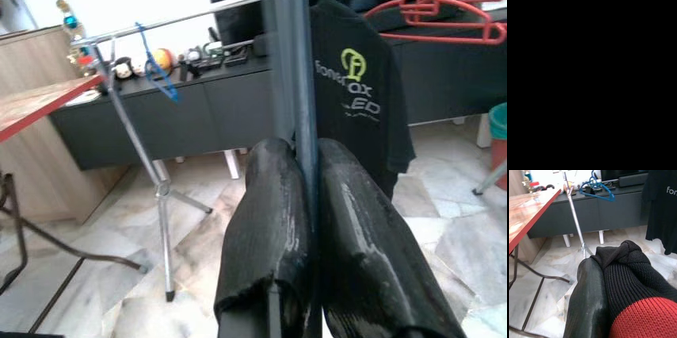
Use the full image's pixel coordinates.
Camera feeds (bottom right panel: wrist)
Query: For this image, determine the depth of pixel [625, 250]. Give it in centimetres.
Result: Roughly 7.7 centimetres from the viewpoint.
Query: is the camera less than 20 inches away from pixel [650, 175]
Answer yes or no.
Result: no
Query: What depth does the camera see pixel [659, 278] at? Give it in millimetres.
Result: Depth: 68 millimetres.
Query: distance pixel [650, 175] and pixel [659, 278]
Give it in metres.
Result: About 0.971 metres.
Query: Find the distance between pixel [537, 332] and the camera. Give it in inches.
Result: Close to 34.6 inches.
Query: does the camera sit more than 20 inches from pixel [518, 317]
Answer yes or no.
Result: yes
